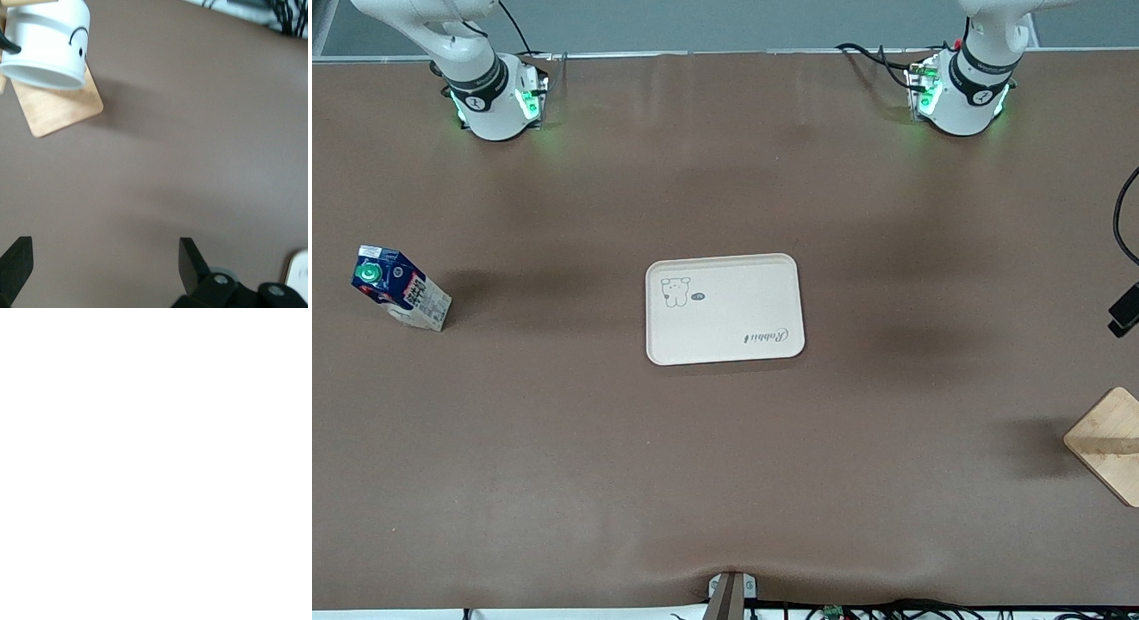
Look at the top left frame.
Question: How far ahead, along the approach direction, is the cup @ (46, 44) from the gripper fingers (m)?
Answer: 0.091

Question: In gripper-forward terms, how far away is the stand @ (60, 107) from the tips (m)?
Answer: 0.371

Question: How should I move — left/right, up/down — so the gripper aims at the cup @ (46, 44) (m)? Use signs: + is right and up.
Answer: [-0.063, +0.165]

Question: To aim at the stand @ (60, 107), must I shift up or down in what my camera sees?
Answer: up

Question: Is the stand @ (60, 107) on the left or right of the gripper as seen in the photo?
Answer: left

